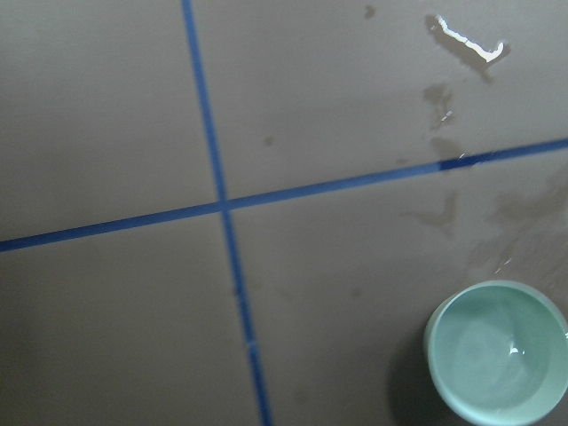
In camera coordinates, the point at (76, 363) has a depth of 14.7in.
The point at (11, 312) has a depth from the camera of 14.8in.
The point at (92, 343) appears at a camera distance of 14.8in.
The estimated distance from the point at (81, 18) to the point at (92, 343) is 12.4in.
Along the camera's viewing axis, the point at (81, 18) is 16.0in out.
